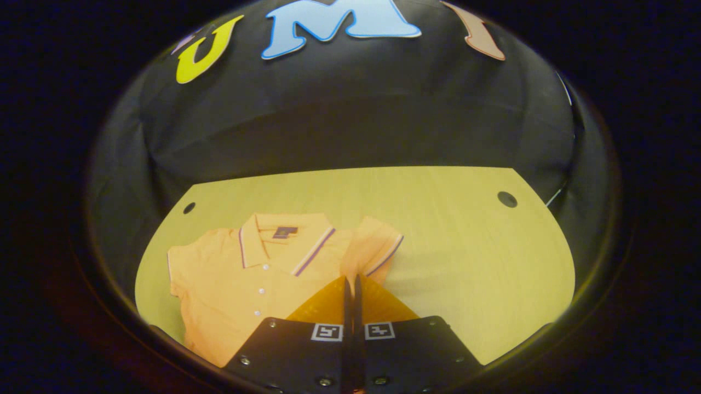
> Depth to the pale yellow wooden tabletop at <465, 262>, please.
1. 14.6 cm
2. 28.7 cm
3. 20.4 cm
3
> Depth to the spot at pixel <403, 210>, please.
1. 50.1 cm
2. 31.1 cm
2
> Depth to the spot at pixel <352, 329>, please.
1. 13.6 cm
2. 6.6 cm
3. 28.2 cm
4. 3.2 cm
2
> Depth to the spot at pixel <339, 206>, please.
1. 87.4 cm
2. 34.0 cm
3. 54.5 cm
2
> Depth to the spot at pixel <309, 158>, please.
1. 205.8 cm
2. 20.8 cm
3. 95.9 cm
4. 44.7 cm
4
